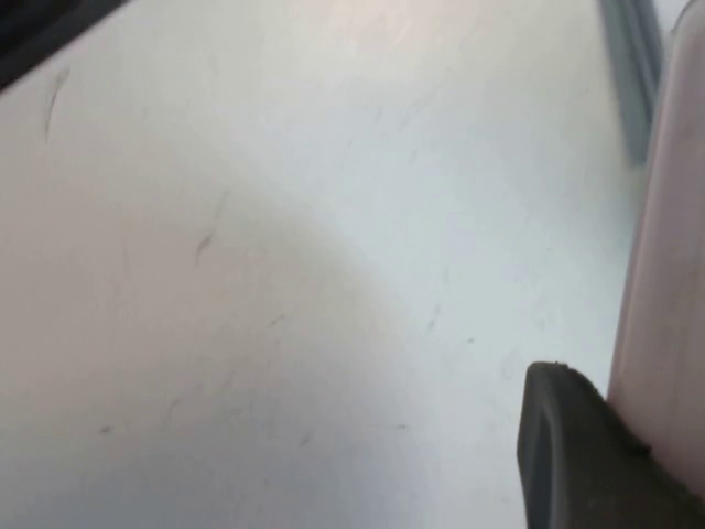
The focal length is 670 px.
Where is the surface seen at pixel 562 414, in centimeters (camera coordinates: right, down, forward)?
(2.9, 2.0, 9.3)

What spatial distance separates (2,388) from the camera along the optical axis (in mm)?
216

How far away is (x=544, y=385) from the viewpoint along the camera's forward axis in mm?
105

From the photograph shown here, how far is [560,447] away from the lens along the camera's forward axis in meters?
0.085

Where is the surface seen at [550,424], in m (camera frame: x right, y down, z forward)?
(0.027, 0.021, 0.092)

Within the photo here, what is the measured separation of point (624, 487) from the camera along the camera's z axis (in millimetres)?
75

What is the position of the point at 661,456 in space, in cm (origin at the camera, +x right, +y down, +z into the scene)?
(4.4, 2.7, 9.6)

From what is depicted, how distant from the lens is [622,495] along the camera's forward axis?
7.4cm

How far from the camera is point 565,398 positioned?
99mm

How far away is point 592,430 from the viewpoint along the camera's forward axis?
0.294 ft

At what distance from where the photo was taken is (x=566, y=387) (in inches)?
4.05

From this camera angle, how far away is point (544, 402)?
99 millimetres
